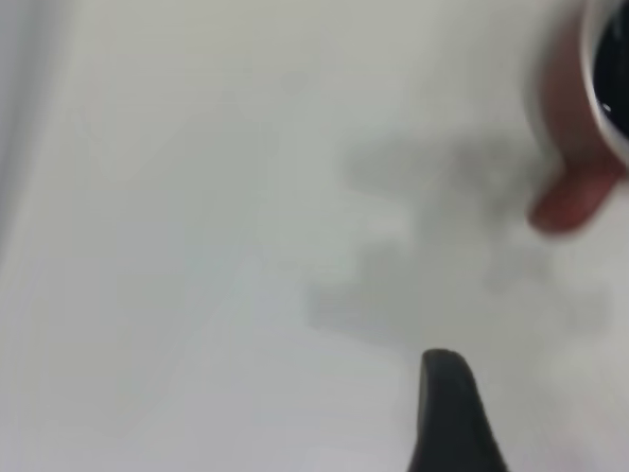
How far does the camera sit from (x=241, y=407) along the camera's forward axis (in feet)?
1.12

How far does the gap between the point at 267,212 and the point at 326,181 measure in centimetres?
3.4

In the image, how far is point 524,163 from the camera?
0.994ft

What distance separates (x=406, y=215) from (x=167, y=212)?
0.12 m

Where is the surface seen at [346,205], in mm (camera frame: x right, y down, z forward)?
(16, -15, 320)

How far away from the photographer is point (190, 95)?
327mm

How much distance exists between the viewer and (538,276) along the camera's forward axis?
31.2 centimetres

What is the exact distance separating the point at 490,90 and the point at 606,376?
0.487 ft

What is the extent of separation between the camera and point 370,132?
312mm

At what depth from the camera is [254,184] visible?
1.071 ft

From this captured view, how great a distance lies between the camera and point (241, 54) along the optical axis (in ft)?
1.05

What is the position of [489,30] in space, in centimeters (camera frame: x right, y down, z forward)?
(8.0, -9.4, 30.0)

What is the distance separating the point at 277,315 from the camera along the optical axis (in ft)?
1.10

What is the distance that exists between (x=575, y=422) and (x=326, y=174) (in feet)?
0.57

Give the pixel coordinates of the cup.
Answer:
(575,103)
